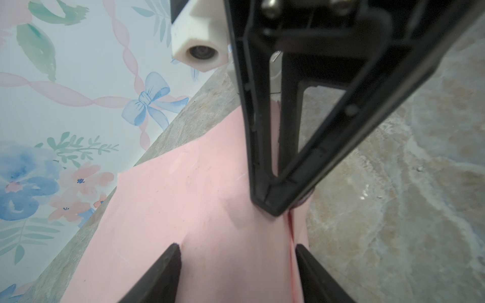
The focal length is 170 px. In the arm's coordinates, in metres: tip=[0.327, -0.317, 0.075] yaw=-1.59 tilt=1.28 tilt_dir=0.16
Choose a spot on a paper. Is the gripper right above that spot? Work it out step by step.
Paper: at (180, 200)
Spot straight below the gripper: (237, 253)
Offset right in the image ≈ -0.041 m
Offset up in the image ≈ 0.038 m
Image right, in the arm's axes = (cos(yaw), sin(yaw)) = (cos(-1.59), sin(-1.59)) = (-0.019, -1.000)
Image up, in the arm's axes = (-sin(yaw), cos(yaw)) = (1.000, -0.019)
Move = offset right · image right + offset up · image up = -0.041 · (-0.019, -1.000) + 0.038 · (1.000, -0.019) = (0.039, 0.040) m
New position = tip + move = (0.327, -0.317) + (0.039, 0.040) = (0.366, -0.277) m
Distance to move = √(0.039² + 0.040²) = 0.056 m
Lined up (within 0.02 m)? 0.056 ≥ 0.02, so no
